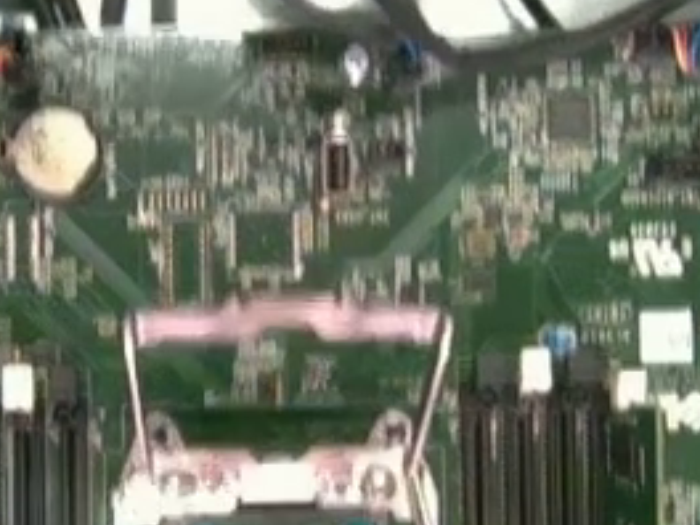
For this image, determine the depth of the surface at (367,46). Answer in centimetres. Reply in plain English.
The camera sees the surface at (367,46) at a depth of 25.7 cm.
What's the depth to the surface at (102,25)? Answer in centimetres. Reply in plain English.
The depth of the surface at (102,25) is 26.0 cm.
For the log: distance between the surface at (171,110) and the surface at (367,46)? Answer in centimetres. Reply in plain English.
distance from the surface at (171,110) to the surface at (367,46) is roughly 5.0 cm
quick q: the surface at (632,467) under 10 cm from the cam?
Nope.
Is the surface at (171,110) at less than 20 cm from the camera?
Nope.
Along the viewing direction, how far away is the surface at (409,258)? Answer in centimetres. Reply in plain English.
The camera sees the surface at (409,258) at a depth of 25.5 cm.
